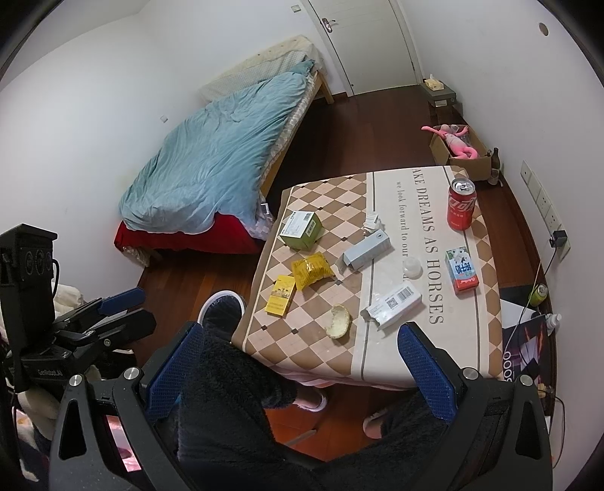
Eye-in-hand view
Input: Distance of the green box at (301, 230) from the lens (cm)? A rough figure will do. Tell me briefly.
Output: The camera is separated from the green box at (301, 230) by 58cm.
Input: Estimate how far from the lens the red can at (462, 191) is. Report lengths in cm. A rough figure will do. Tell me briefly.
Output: The red can at (462, 191) appears at a camera distance of 37cm.
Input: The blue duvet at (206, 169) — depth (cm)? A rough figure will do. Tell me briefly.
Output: From the lens, the blue duvet at (206, 169) is about 99cm away.
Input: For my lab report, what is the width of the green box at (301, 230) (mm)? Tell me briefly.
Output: Side to side, the width of the green box at (301, 230) is about 93mm.
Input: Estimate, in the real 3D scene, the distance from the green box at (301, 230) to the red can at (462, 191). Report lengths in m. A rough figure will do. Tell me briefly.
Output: The distance of the green box at (301, 230) from the red can at (462, 191) is about 0.39m.
